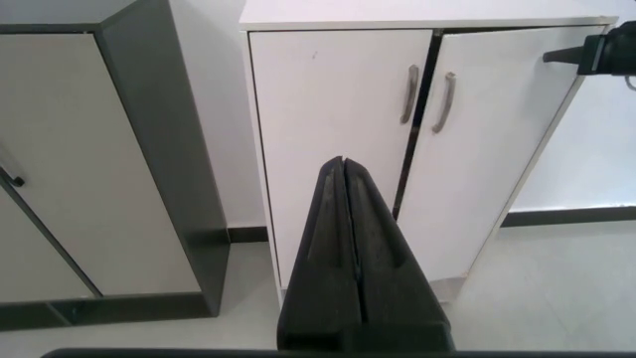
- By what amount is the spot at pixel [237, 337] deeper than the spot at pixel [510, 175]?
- Looks like 0.280 m.
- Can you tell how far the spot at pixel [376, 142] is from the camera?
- 0.542 m, roughly.
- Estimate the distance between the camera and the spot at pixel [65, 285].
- Maybe 0.767 m.
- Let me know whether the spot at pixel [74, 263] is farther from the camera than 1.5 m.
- Nope
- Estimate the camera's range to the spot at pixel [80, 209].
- About 0.605 m.
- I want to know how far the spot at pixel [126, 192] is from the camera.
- Depth: 0.581 m.
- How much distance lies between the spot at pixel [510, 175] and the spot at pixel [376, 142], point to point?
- Looks like 0.271 m.
